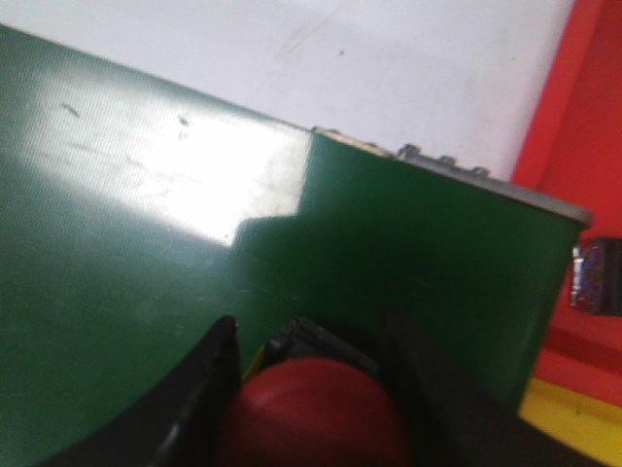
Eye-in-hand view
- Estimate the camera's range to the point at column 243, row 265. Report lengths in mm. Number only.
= 175
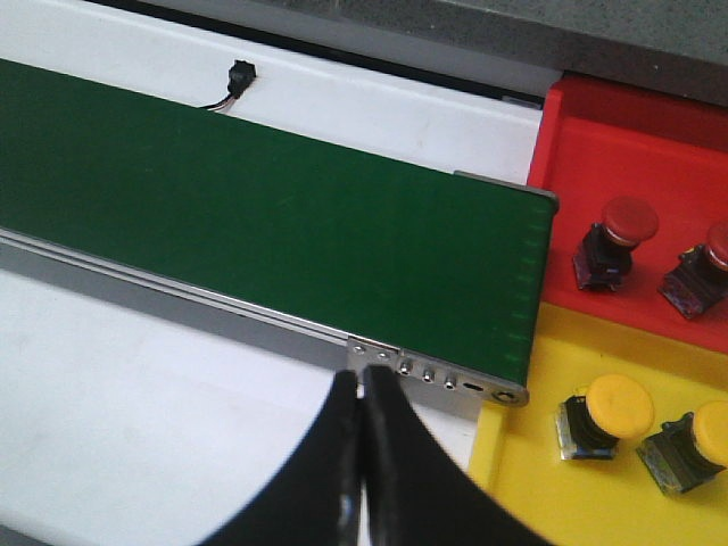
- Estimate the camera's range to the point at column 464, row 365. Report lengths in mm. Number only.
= 334
